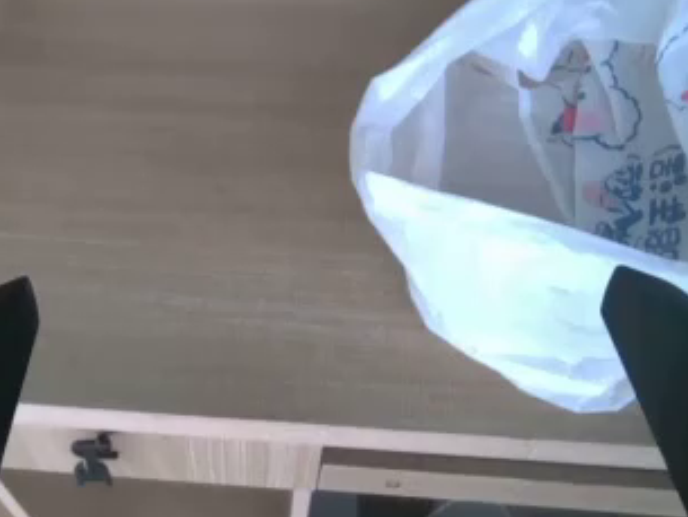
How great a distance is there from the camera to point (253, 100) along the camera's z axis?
62.0 cm

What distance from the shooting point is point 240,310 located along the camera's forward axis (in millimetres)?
485

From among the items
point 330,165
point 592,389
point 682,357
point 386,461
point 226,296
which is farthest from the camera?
point 330,165

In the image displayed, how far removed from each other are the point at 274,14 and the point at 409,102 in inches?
9.48

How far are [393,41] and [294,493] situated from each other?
0.402 m

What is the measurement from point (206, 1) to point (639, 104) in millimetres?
378

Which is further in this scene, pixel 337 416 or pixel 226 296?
pixel 226 296

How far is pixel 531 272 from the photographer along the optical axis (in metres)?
0.416

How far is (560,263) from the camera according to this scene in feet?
1.359

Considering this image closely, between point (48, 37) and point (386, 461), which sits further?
point (48, 37)

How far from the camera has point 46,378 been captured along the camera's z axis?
0.436 meters

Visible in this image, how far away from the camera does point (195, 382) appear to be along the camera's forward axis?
0.447 metres

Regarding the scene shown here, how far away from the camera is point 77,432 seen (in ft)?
1.516

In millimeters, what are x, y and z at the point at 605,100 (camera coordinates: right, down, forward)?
(197, -118, 619)

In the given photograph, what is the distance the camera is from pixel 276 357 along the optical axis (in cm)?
46.5

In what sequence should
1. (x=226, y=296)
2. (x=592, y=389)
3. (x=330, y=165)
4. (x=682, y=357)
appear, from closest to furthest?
(x=682, y=357)
(x=592, y=389)
(x=226, y=296)
(x=330, y=165)

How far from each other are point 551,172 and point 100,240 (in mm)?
337

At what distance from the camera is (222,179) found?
558mm

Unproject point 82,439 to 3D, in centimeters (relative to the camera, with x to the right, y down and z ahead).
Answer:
(-17.2, 11.9, 46.5)

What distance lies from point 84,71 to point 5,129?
90mm

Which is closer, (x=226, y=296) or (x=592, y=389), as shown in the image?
(x=592, y=389)

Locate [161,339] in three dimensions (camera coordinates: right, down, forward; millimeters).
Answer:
(-117, 53, 463)

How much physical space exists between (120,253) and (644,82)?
1.329ft
